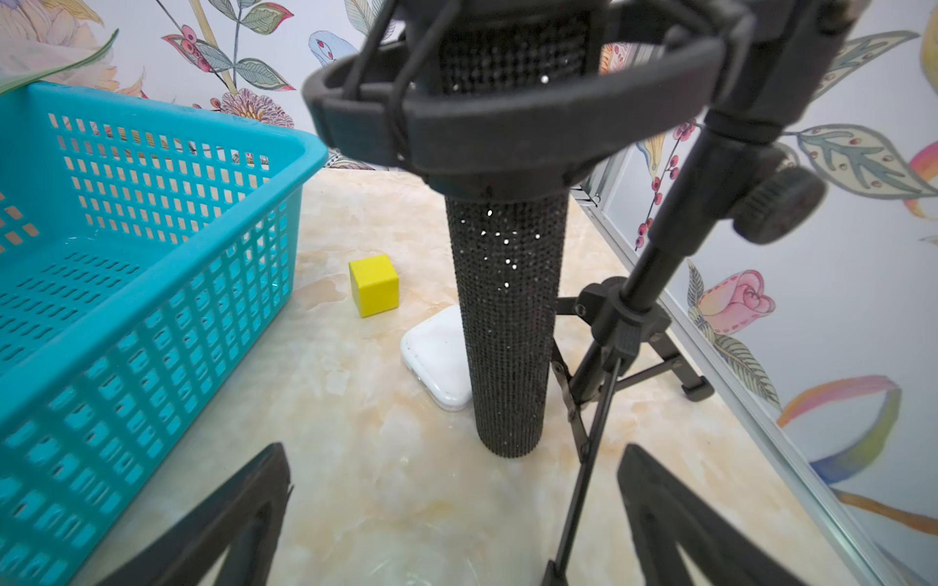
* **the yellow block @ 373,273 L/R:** left
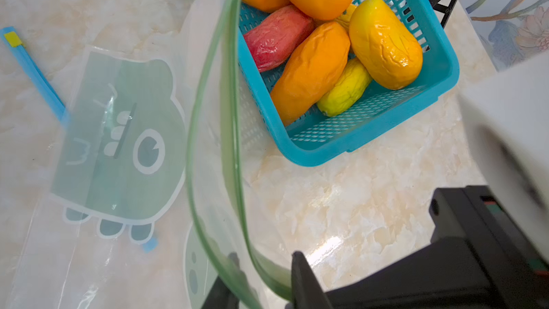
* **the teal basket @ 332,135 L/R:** right
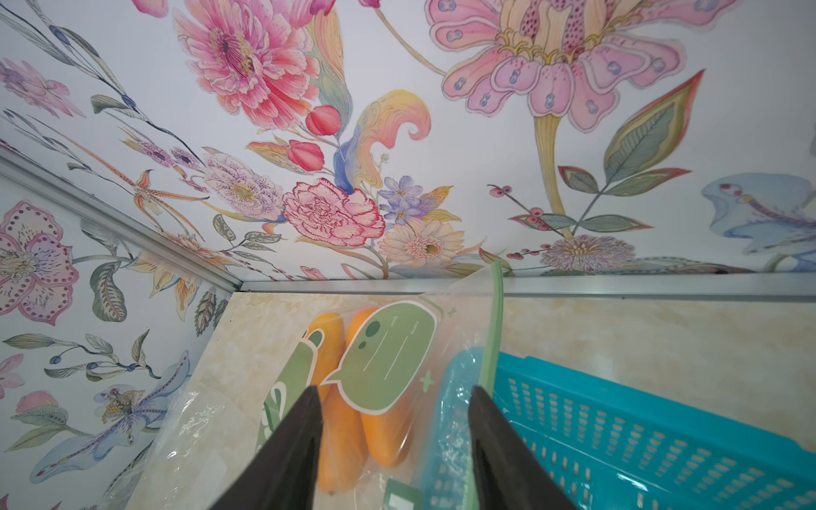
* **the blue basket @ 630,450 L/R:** right
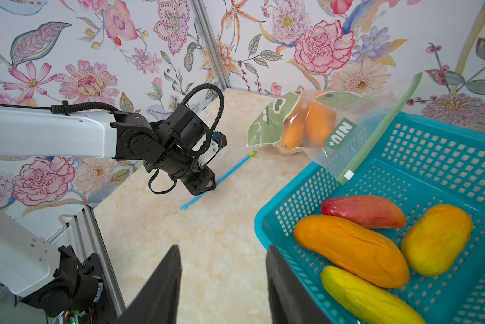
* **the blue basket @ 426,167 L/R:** right
